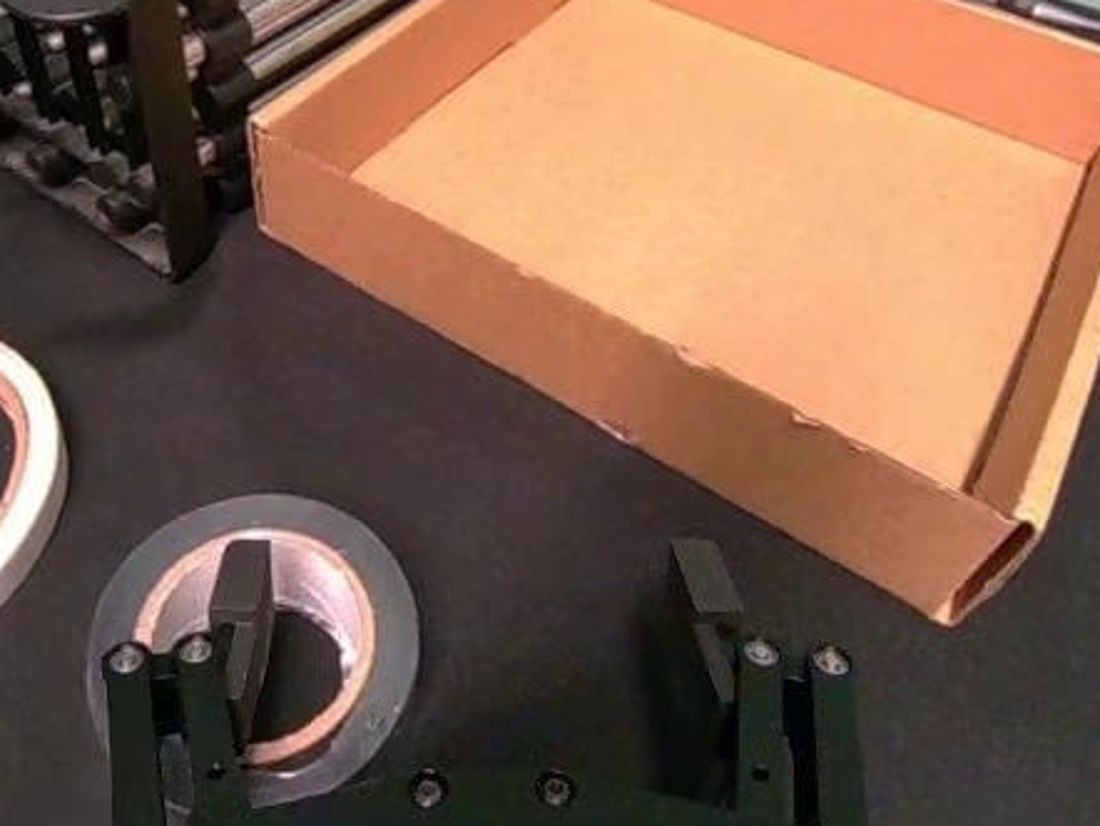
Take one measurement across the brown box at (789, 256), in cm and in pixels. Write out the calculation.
Actual size ≈ 20.5 cm
Endpoints: (290, 90), (1097, 360)
Size in pixels = sqrt((1097 - 290)^2 + (360 - 90)^2) = 851 px
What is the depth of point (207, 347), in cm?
25.5
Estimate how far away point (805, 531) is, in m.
0.22
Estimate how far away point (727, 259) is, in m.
0.28
